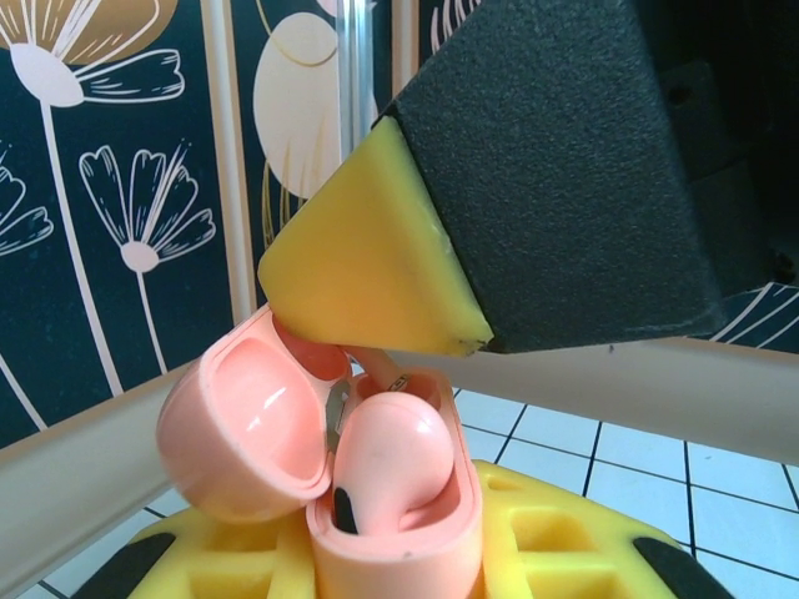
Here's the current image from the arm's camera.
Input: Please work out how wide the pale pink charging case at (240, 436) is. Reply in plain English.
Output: It measures about 2.2 cm.
